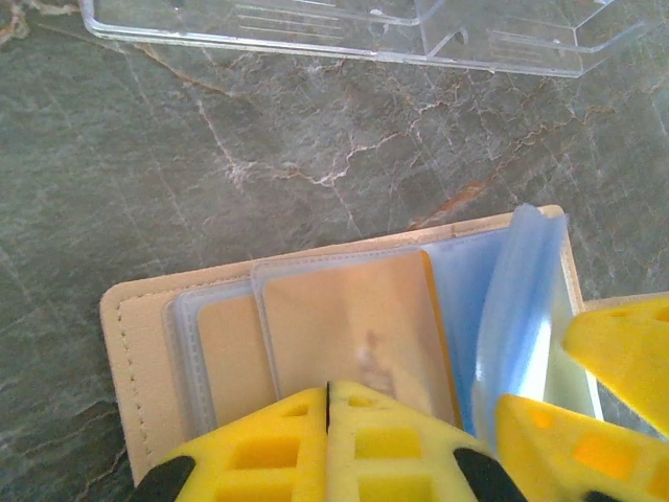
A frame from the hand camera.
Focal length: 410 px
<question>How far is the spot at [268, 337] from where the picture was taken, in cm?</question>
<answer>10 cm</answer>
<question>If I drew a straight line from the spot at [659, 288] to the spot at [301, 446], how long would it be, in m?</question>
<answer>0.22 m</answer>
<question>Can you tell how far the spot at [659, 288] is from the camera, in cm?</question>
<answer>21 cm</answer>
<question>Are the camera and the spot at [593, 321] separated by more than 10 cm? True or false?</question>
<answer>true</answer>
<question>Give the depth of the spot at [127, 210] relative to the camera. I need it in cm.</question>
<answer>9 cm</answer>
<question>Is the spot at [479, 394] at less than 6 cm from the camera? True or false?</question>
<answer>false</answer>
